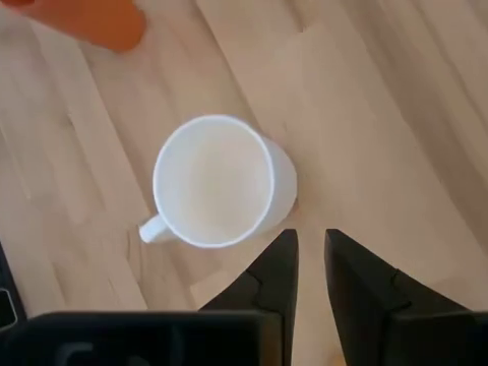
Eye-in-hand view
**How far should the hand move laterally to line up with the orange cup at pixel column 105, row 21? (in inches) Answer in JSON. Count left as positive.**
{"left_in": 6.7}

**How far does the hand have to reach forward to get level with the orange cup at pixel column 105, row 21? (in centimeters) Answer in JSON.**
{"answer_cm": 22.8}

